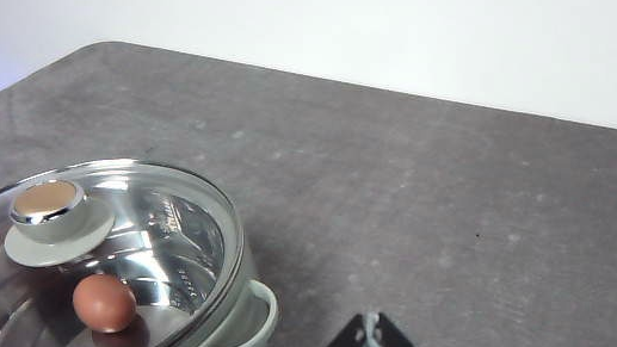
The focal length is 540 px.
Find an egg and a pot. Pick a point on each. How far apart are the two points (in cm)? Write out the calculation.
Egg: at (104, 302), depth ≈ 42.1 cm
Pot: at (147, 224), depth ≈ 48.7 cm
Gap in the image plane ≈ 6.1 cm
Depth gap = 48.7 − 42.1 = 6.6 cm
Straight-line distance = √(gap in the image plane² + depth gap²) = √(6.1² + 6.6²) = 9.0 cm
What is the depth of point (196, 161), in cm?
71.8
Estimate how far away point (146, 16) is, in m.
0.959
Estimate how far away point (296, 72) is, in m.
0.916
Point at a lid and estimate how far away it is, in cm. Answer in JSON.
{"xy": [171, 242], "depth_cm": 49.3}
